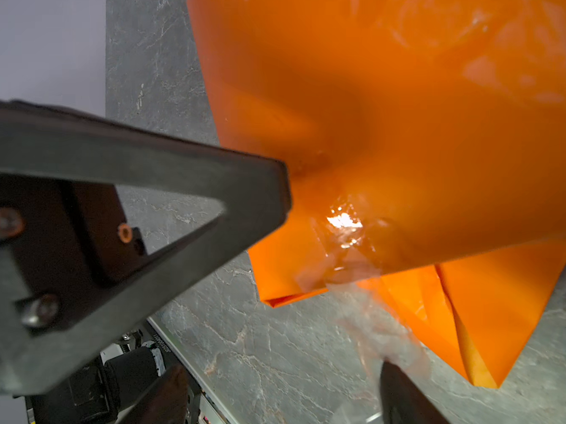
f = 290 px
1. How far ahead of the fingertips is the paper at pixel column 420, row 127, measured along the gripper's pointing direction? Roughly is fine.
1 inch
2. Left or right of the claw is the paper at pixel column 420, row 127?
right
